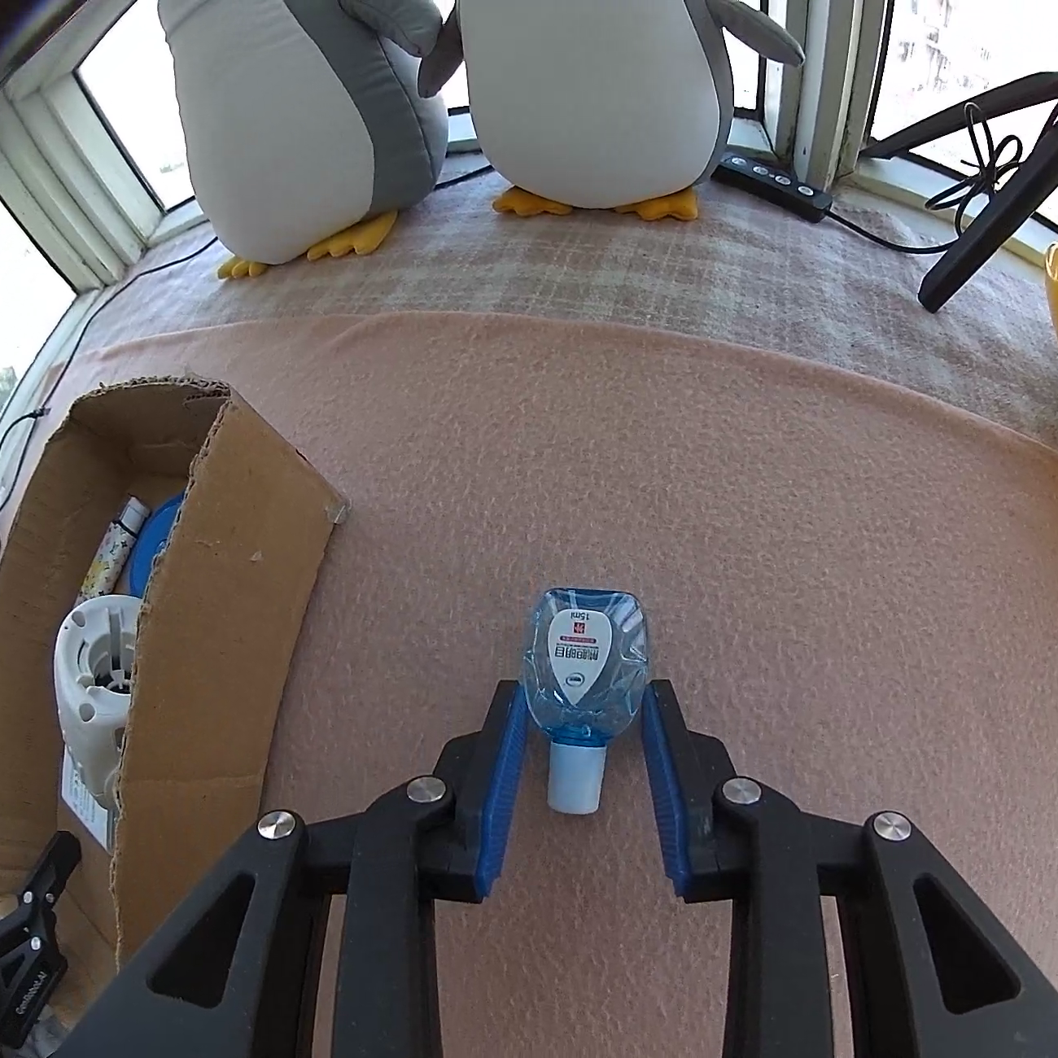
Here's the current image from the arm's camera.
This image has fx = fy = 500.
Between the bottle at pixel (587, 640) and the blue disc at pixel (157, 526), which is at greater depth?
The blue disc
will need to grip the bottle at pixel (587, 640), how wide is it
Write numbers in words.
Twenty-six millimetres
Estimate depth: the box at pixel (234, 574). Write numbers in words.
One hundred six millimetres
